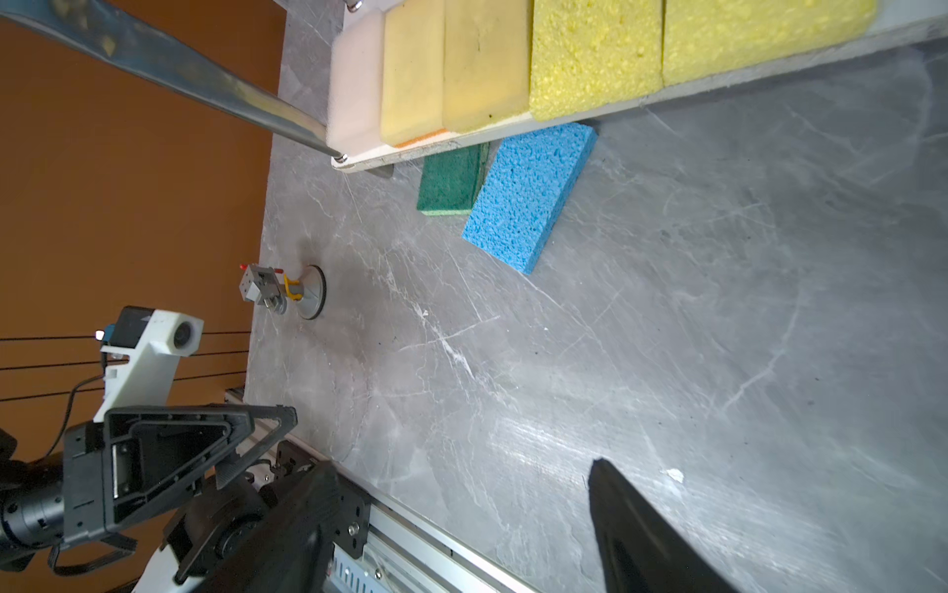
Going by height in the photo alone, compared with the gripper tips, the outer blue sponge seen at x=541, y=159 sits higher.
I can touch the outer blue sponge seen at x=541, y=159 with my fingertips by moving 7 centimeters right, 5 centimeters up and 24 centimeters forward.
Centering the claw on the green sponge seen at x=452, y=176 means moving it 1 centimeter left and 3 centimeters up.
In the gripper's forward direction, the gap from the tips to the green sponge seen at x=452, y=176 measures 28 centimeters.
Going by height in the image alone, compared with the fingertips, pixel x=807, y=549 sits lower.
